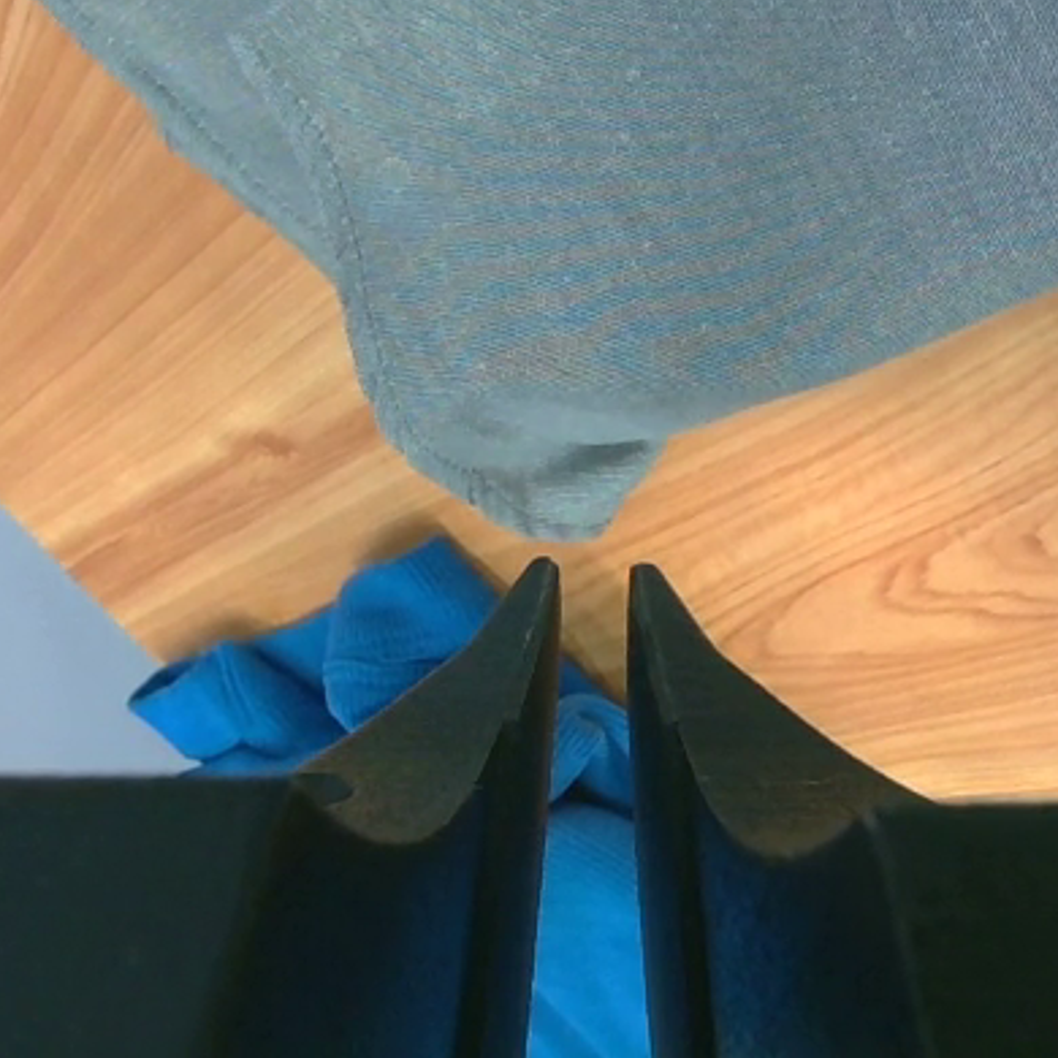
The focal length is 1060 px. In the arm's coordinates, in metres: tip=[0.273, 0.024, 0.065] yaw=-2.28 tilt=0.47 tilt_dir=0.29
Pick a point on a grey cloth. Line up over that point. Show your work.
Grey cloth: pixel (663, 101)
Going straight down, the gripper lands at: (715, 393)
Offset right in the image ≈ -0.005 m
Offset up in the image ≈ 0.058 m
Image right, in the arm's axes = (cos(yaw), sin(yaw)) = (cos(-2.28), sin(-2.28)) = (-0.651, -0.759)
Image up, in the arm's axes = (-sin(yaw), cos(yaw)) = (0.759, -0.651)
Move = offset right × image right + offset up × image up = -0.005 × (-0.651, -0.759) + 0.058 × (0.759, -0.651) = (0.047, -0.034) m
New position = tip + move = (0.273, 0.024) + (0.047, -0.034) = (0.320, -0.010) m
Distance to move = √(0.047² + (-0.034)²) = 0.058 m
Lined up already (within 0.02 m)? 0.058 ≥ 0.02, so no
